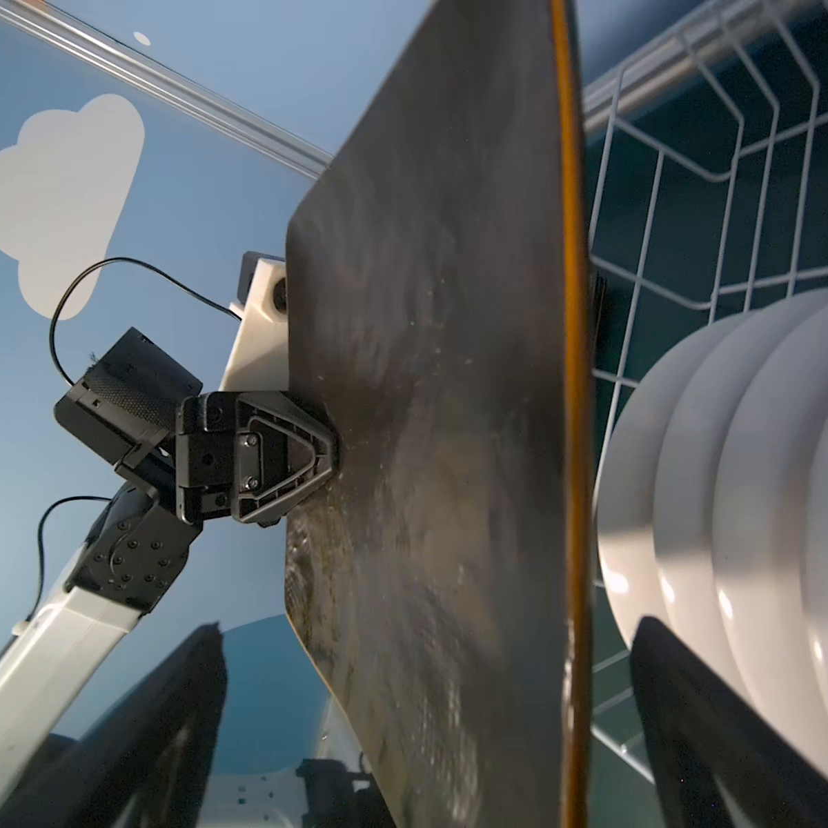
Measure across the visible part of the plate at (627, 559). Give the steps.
Real span: about 12.7 cm
Opposite edges: (616, 623), (688, 336)
Span in the image = sqrt((688 - 616)^2 + (623 - 336)^2) = 296 px
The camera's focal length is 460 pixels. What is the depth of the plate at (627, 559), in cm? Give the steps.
Depth = focal length * real span / span in the image = 460 * 12.7 / 296 = 19.7 cm
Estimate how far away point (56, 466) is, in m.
0.65
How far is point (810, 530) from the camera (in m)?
0.14
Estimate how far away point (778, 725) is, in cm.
15.7
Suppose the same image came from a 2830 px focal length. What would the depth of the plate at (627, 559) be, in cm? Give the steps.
Depth = focal length * real span / span in the image = 2830 * 12.7 / 296 = 121.4 cm
